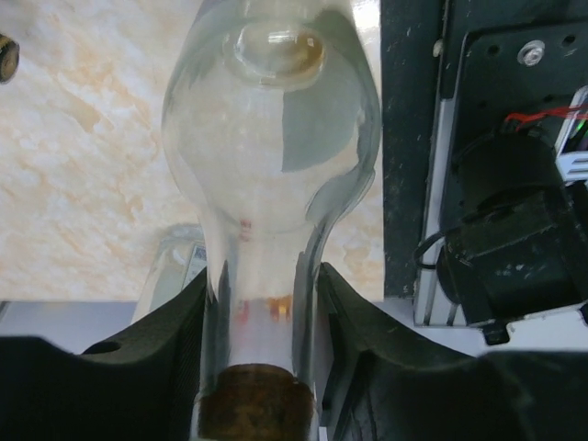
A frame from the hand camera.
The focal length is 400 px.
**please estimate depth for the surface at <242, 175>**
0.140 m

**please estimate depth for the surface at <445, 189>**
0.351 m

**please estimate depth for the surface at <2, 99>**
0.317 m

